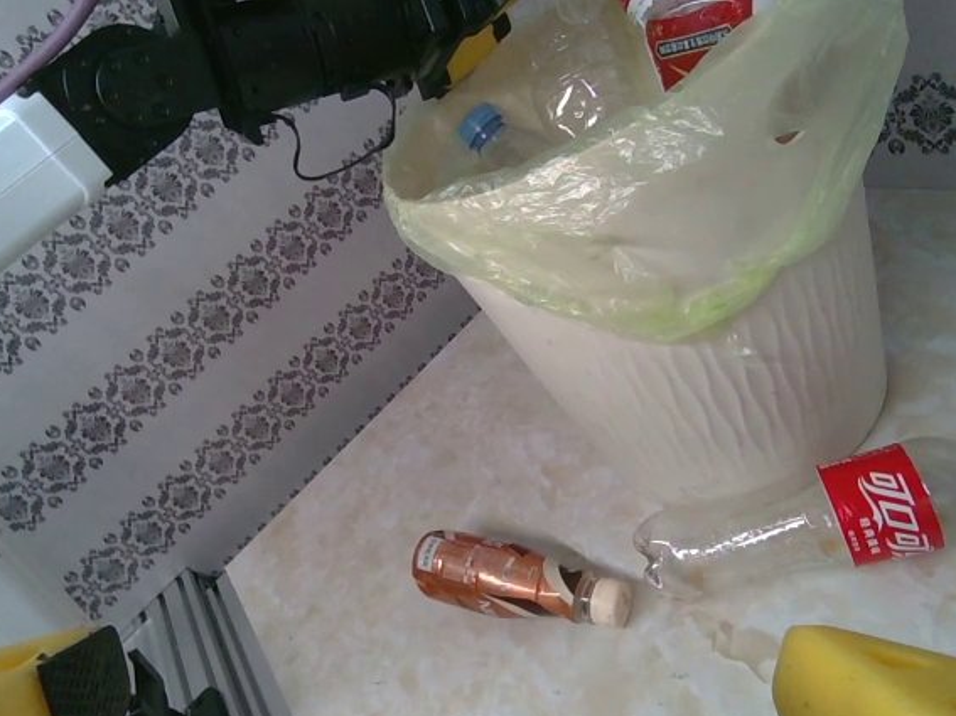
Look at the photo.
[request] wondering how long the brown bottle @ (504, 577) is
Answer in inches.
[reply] 6.6 in or so.
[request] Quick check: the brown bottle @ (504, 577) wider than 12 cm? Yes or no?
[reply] no
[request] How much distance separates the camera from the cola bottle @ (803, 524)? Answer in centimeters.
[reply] The camera is 39.2 cm from the cola bottle @ (803, 524).
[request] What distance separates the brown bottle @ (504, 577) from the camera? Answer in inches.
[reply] I'd estimate 18.8 in.
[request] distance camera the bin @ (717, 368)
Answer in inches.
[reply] Somewhere near 14.3 in.
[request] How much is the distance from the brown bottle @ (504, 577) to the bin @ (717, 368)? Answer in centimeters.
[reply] Somewhere around 21.1 cm.
